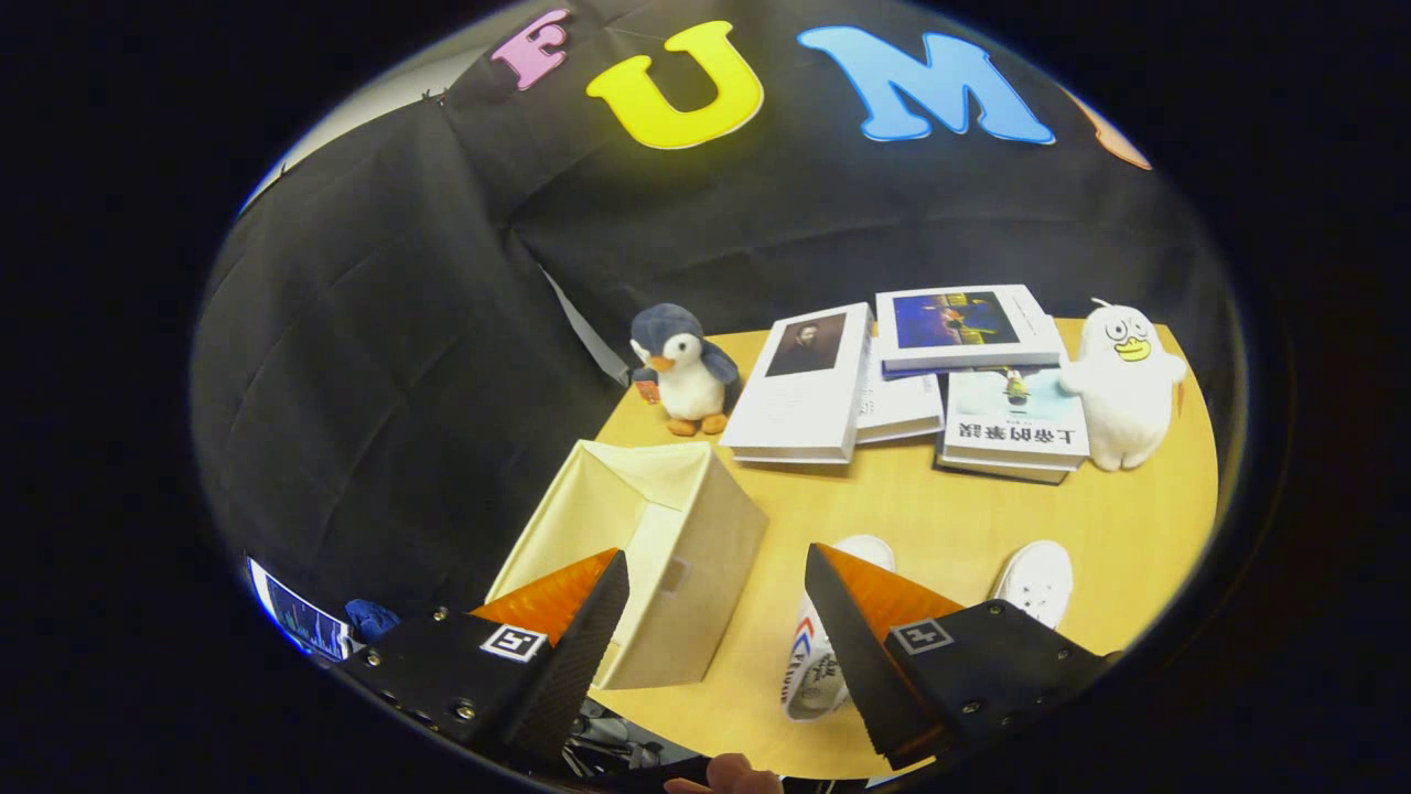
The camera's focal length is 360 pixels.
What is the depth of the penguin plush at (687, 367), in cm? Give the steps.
Physical span: about 11.3 cm
Endpoints: (658, 386), (719, 347)
Span in pixels = sqrt((719 - 658)^2 + (386 - 347)^2) = 72 px
Depth = focal length * physical span / span in pixels = 360 * 11.3 / 72 = 56.5 cm
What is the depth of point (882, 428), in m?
0.388
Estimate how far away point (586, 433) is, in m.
1.158
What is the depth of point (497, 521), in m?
0.862
